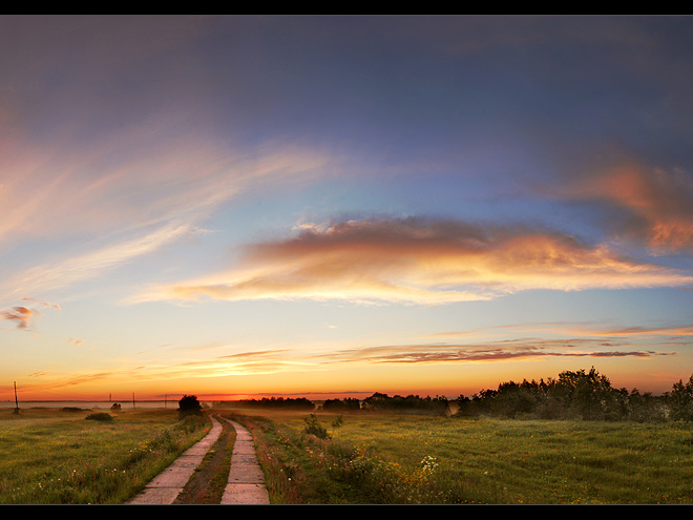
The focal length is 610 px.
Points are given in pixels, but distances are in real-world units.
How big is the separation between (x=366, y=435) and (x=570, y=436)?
15.2m

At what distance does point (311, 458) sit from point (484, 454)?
12.1 metres

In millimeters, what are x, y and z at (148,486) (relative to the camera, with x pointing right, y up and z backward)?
(-5346, -6085, -16385)

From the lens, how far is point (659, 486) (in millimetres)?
22887

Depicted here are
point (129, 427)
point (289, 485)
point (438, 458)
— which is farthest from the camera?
point (129, 427)

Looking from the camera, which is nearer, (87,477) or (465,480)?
(87,477)

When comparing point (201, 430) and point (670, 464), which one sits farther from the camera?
point (201, 430)

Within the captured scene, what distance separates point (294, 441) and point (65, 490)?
65.4ft

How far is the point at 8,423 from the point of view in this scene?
64614mm

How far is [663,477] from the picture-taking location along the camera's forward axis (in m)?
24.5

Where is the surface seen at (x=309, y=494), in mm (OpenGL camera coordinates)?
(-993, -6115, -15959)

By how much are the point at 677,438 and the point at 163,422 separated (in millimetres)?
58427

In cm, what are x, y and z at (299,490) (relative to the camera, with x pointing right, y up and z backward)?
(-126, -611, -1624)

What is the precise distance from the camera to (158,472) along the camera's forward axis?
64.6ft

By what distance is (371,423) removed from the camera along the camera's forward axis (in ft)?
231

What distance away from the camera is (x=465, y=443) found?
121ft

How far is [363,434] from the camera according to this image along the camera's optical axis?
48.9m

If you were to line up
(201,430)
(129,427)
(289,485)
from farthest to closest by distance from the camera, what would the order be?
(129,427)
(201,430)
(289,485)

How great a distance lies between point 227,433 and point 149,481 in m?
29.3

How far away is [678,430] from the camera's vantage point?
39730 millimetres

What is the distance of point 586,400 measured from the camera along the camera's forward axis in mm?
73352

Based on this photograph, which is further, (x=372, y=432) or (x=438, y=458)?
(x=372, y=432)

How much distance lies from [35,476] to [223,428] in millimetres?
36590
